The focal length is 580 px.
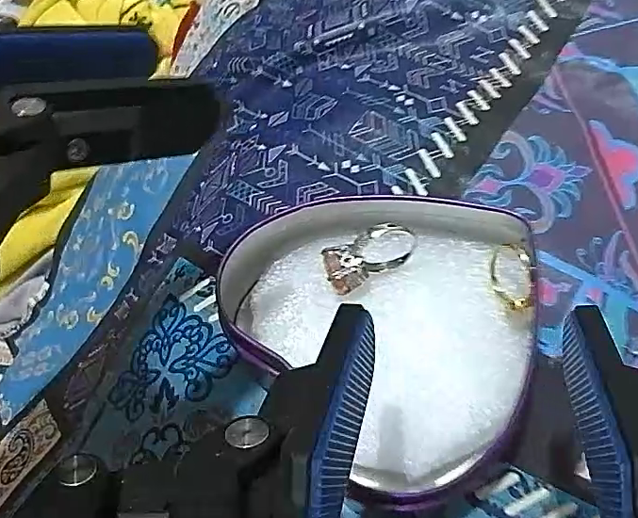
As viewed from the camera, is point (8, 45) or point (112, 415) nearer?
point (8, 45)

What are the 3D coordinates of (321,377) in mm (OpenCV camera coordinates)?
(0, 20, 98)

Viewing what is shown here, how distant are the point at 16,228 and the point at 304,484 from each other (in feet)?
1.451

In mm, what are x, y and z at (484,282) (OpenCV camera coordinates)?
(51, 8, 177)

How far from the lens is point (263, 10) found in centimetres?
35.3

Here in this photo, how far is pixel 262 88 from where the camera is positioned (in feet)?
0.947

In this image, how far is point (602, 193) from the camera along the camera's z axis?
0.697ft

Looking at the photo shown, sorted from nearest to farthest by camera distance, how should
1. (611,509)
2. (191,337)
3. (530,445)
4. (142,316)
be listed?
(611,509) < (530,445) < (191,337) < (142,316)

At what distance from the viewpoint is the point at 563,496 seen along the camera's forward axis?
159mm

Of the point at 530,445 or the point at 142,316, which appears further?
the point at 142,316

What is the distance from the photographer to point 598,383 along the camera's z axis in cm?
8.6

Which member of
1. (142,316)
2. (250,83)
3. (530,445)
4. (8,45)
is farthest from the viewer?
(250,83)

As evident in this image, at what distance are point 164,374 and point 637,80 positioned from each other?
234 millimetres

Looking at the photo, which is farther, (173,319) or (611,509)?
(173,319)

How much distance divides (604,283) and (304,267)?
108 millimetres

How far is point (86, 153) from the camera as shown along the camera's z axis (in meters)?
0.110

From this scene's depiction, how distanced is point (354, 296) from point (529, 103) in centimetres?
12.6

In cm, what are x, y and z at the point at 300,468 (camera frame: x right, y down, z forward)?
(-0.4, 2.9, 7.8)

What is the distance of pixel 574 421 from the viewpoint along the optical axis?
17.2 cm

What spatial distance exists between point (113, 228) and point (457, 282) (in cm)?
20.3

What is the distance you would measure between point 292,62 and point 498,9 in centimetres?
10.8

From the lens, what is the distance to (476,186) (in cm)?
22.3

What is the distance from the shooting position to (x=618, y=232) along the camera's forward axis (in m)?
0.204
